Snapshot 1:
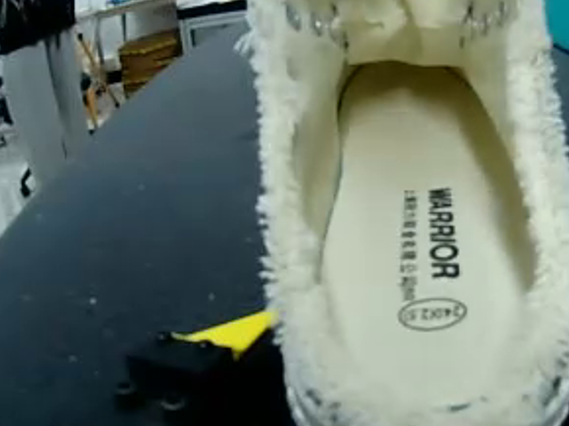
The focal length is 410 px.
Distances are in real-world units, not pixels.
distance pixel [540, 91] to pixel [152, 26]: 3424 millimetres
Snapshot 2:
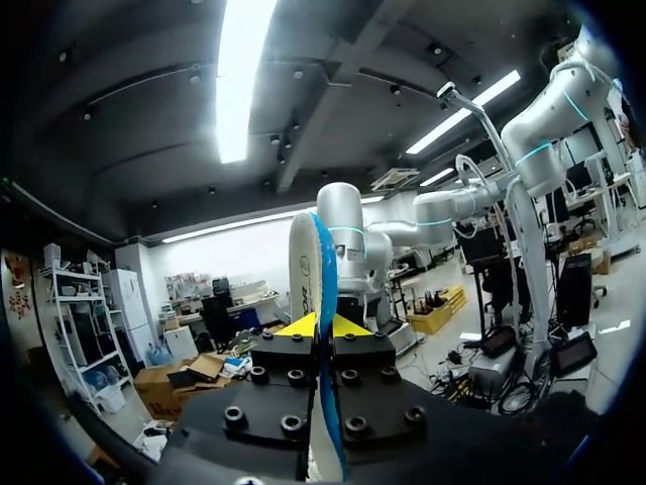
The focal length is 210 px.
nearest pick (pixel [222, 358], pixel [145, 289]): pixel [222, 358]
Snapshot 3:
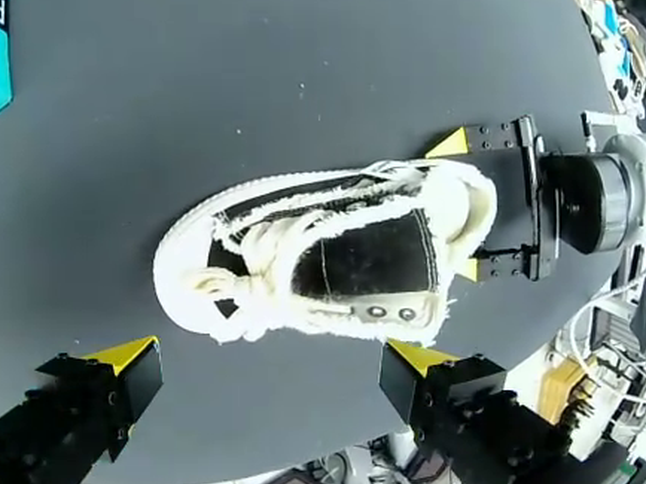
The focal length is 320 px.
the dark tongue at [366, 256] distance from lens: 165 millimetres
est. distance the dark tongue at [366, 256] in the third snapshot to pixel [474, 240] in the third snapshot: 117 millimetres
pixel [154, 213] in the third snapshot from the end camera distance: 208 millimetres
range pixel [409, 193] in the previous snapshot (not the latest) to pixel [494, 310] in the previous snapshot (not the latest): 5533 millimetres
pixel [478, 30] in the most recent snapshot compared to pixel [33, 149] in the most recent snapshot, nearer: pixel [33, 149] in the most recent snapshot
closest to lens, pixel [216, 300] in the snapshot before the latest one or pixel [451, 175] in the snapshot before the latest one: pixel [216, 300] in the snapshot before the latest one
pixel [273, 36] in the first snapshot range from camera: 106 millimetres
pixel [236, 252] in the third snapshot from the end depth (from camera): 173 millimetres
